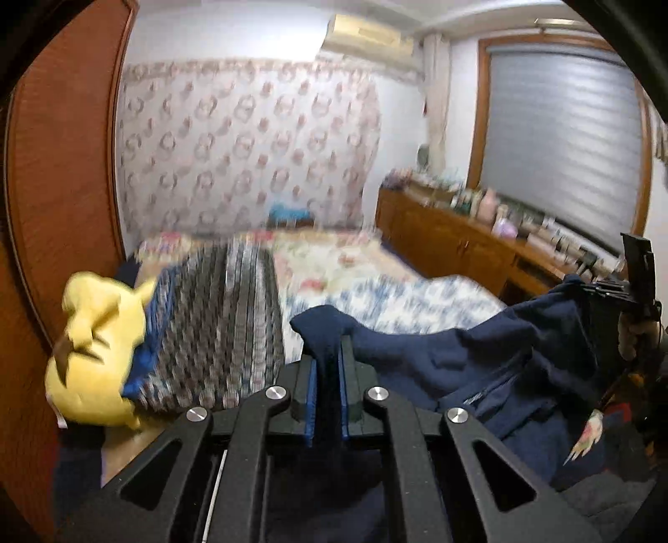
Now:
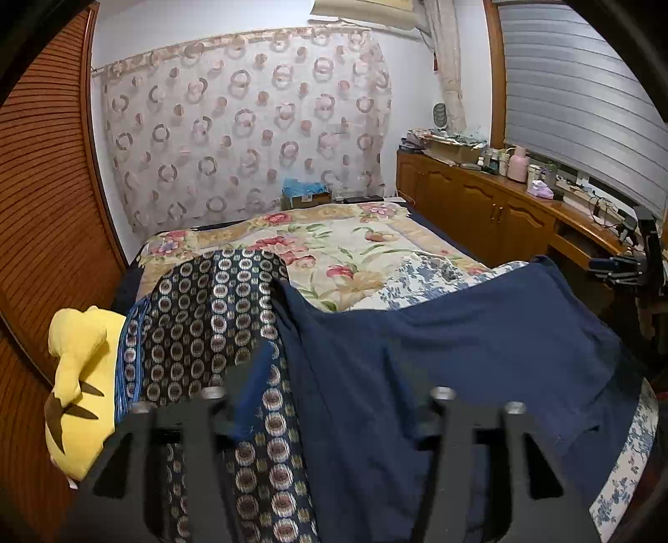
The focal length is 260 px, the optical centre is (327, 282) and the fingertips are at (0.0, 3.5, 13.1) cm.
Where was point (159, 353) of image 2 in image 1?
[186, 297]
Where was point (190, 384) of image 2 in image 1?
[207, 313]
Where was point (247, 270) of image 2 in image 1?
[248, 257]
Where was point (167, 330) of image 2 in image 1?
[194, 283]
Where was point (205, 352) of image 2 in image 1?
[219, 295]
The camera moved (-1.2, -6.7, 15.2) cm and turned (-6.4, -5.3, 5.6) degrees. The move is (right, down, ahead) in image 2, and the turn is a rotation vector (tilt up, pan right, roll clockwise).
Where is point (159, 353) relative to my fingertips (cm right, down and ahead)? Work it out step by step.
Same point in image 1: (186, 297)
Lens distortion: too large to triangulate
Depth by eye ≈ 20.0 cm
Right of the camera ≈ -15.8 cm
Down from the camera ≈ 6.7 cm
Offset = (right, down, depth) - fingertips = (-15.8, 6.7, 20.0) - (0.0, 3.5, 13.1) = (-15.8, 3.2, 6.9) cm
Would closing now pinch that exact spot? no
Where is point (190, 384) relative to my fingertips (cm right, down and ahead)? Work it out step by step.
Same point in image 1: (207, 313)
Lens distortion: too large to triangulate
Depth by eye ≈ 18.2 cm
Right of the camera ≈ -11.4 cm
Down from the camera ≈ 8.5 cm
Offset = (right, down, depth) - fingertips = (-11.4, 8.5, 18.2) - (0.0, 3.5, 13.1) = (-11.4, 5.0, 5.1) cm
Would closing now pinch that exact spot? no
